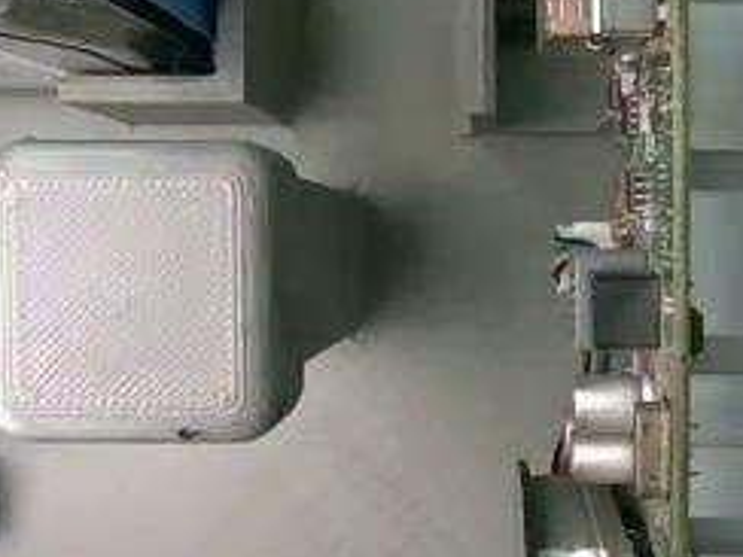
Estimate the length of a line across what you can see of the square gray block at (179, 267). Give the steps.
True span ≈ 2.8 cm
Edges: (179, 141), (179, 439)
Span in the image = 439 - 141 = 298 px
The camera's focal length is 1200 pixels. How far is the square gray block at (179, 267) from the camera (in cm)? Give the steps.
Depth = focal length · true span / span in the image = 1200 · 2.8 / 298 = 11.3 cm
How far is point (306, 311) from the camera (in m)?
0.141
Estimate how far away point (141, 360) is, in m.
0.112
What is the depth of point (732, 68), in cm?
25.6
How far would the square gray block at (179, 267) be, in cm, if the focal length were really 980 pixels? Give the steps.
Depth = focal length · true span / span in the image = 980 · 2.8 / 298 = 9.2 cm
